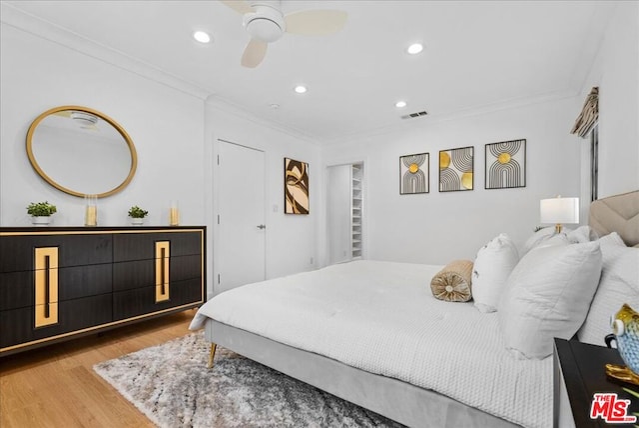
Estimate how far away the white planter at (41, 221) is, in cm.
230.9
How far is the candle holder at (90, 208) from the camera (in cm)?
265.8
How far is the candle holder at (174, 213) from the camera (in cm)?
319.7
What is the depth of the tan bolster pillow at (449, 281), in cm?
181.9
